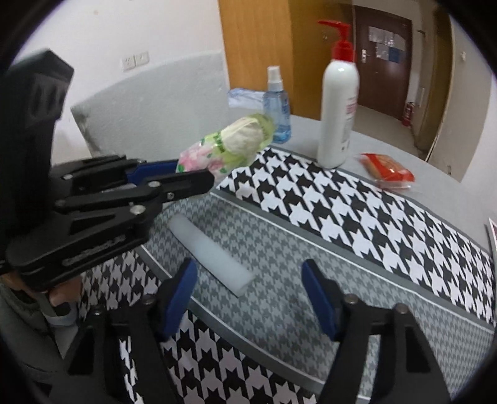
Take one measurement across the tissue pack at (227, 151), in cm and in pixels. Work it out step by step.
Physical size ~ 3.3 cm
Edges: (215, 132), (237, 168)
Apparent size = sqrt((237 - 215)**2 + (168 - 132)**2) = 42 px
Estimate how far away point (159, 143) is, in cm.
17.0
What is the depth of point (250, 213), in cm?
19.9
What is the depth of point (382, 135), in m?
1.839
